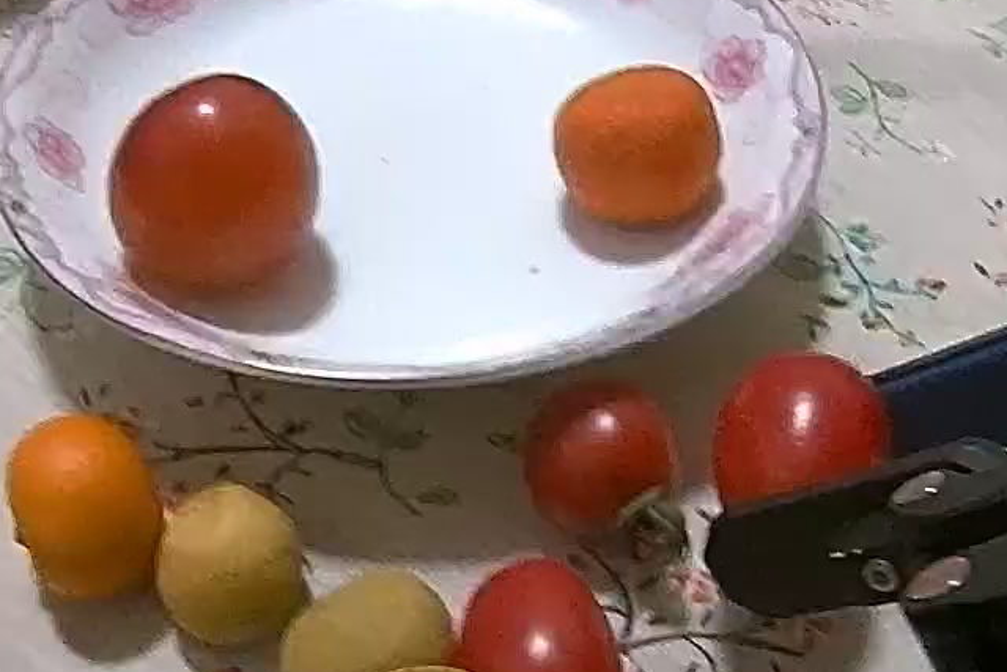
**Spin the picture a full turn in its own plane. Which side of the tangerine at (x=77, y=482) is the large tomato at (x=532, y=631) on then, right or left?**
right

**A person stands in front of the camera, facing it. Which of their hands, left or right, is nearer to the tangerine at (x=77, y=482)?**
right

